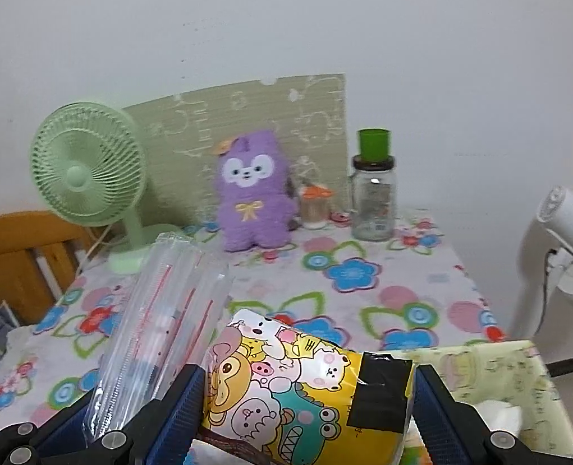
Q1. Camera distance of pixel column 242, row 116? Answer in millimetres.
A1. Close to 649 millimetres.

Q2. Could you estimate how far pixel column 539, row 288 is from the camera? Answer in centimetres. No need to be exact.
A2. Depth: 77 centimetres.

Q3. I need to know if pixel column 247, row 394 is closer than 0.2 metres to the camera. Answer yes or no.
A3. yes

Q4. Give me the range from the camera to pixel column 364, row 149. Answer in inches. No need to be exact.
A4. Roughly 21 inches from the viewpoint.

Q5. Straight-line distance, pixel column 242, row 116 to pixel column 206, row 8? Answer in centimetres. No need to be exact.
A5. It comes to 24 centimetres.

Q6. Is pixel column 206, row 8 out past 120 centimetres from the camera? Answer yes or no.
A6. no

